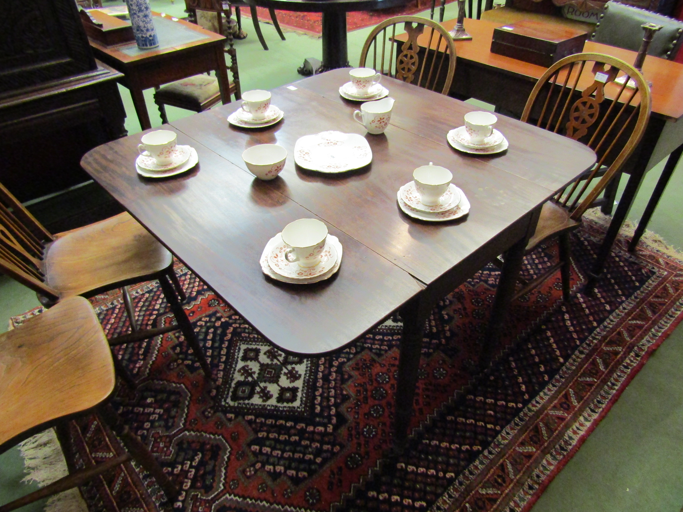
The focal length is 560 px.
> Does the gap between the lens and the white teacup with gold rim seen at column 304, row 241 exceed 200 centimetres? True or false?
False.
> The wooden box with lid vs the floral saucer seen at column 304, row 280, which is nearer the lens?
The floral saucer.
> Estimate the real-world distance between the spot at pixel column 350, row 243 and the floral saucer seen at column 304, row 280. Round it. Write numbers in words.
Fifteen centimetres.
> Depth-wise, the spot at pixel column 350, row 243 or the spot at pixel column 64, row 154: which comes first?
The spot at pixel column 350, row 243.
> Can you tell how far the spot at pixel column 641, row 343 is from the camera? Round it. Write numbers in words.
One hundred eighty-two centimetres.
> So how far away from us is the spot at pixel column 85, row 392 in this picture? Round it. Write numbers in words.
One hundred eighteen centimetres.
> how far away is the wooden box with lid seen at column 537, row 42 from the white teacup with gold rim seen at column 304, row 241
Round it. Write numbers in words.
One hundred thirty-one centimetres.
